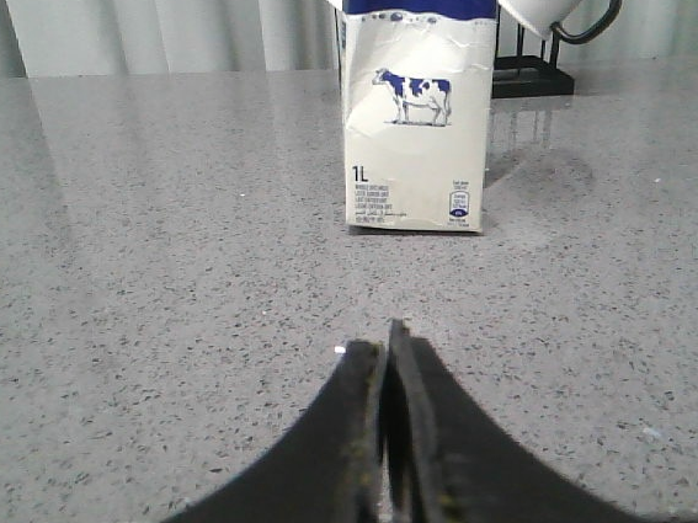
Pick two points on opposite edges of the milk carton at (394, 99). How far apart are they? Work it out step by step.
Actual span: about 7.2 cm
Edges: (342, 98), (489, 101)
Apparent span = sqrt((489 - 342)^2 + (101 - 98)^2) = 147 px
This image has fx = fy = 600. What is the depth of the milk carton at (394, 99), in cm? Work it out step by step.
Distance from the camera = focal length * actual span / apparent span = 600 * 7.2 / 147 = 29.4 cm
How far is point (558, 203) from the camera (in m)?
0.360
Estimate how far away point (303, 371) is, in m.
0.230
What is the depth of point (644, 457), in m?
0.187
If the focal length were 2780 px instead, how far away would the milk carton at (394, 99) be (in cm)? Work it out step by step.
Distance from the camera = focal length * actual span / apparent span = 2780 * 7.2 / 147 = 136.2 cm
